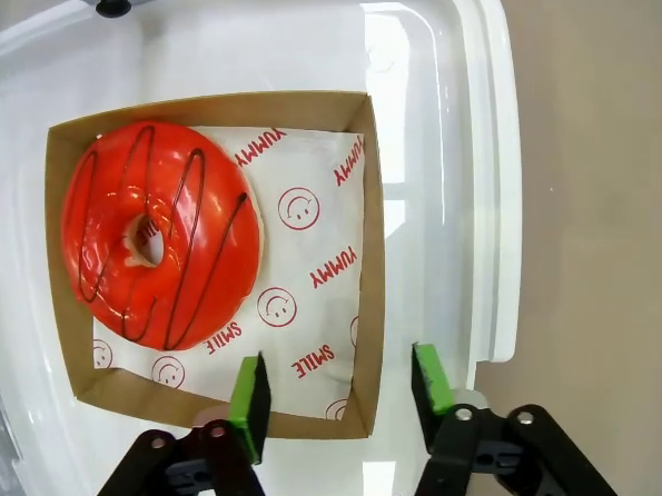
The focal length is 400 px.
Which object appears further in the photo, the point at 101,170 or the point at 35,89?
the point at 35,89

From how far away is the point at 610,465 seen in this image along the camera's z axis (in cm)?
18.2

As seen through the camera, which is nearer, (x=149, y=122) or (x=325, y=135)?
(x=149, y=122)

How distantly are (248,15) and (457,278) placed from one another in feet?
0.476

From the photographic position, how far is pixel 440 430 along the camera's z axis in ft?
0.311

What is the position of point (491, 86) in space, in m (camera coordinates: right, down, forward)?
(0.061, -0.062, 0.137)

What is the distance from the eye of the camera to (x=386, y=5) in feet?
0.489

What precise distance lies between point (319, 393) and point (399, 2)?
17.6 cm

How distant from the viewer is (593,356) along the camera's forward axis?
6.83 inches

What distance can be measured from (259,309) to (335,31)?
0.125 metres

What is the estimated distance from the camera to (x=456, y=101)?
0.489 ft

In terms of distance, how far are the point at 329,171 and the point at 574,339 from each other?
5.73 inches

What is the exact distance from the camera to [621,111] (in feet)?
0.512

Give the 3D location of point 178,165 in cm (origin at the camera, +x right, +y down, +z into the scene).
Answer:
(-5.5, -3.0, 13.7)

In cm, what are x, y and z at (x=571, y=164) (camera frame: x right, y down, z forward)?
(11.2, -3.9, 16.2)

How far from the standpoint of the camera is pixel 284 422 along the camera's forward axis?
15.5cm

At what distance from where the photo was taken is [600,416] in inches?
7.00

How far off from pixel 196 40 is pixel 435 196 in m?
0.127

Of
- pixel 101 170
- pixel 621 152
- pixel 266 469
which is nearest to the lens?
pixel 101 170

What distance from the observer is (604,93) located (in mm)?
156

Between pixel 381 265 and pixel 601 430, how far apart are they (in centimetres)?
17.2

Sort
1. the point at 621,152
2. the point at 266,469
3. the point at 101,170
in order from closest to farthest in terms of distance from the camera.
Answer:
the point at 101,170, the point at 621,152, the point at 266,469

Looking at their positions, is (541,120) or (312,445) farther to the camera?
(312,445)
